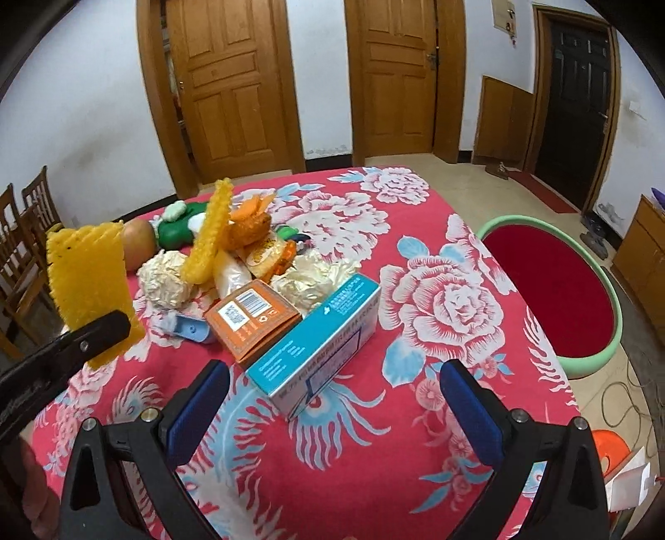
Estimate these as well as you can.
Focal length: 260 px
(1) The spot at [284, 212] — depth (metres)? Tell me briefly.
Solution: Along the camera's viewing axis, the spot at [284, 212] is 0.311 metres out.
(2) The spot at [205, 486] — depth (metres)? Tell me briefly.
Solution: Along the camera's viewing axis, the spot at [205, 486] is 0.108 metres out.
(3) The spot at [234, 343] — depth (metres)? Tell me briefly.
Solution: Along the camera's viewing axis, the spot at [234, 343] is 0.124 metres out.
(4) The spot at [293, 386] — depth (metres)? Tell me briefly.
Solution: Along the camera's viewing axis, the spot at [293, 386] is 0.118 metres out.
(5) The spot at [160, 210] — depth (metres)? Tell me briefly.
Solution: Along the camera's viewing axis, the spot at [160, 210] is 0.382 metres out.
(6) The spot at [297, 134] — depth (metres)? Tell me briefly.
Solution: Along the camera's viewing axis, the spot at [297, 134] is 1.504 metres out.
